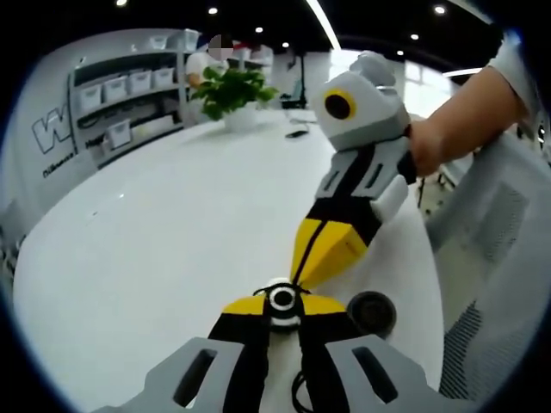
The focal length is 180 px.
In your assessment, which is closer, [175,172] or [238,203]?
[238,203]

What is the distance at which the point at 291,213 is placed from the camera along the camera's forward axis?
23.6 cm

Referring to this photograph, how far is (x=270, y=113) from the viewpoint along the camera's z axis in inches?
52.22

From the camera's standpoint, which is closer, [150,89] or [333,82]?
[333,82]

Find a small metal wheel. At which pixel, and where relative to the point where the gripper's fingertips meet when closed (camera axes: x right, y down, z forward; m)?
(283,298), offset (-0.001, 0.003, 0.007)

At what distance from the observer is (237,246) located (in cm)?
19.1

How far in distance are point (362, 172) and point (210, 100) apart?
0.695 metres

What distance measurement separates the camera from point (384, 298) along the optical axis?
11.3cm

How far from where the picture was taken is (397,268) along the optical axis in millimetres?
155

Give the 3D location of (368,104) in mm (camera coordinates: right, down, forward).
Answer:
(67, -82, 109)

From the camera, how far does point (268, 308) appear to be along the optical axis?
0.106 metres

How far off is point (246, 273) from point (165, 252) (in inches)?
4.12

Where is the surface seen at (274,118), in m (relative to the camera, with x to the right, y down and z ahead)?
(-0.034, -0.595, 1.048)

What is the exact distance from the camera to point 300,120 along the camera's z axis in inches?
35.85

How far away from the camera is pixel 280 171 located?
1.138ft

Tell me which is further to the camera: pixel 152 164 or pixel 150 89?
pixel 150 89

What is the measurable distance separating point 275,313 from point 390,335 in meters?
0.096

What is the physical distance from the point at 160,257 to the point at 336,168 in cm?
21.2
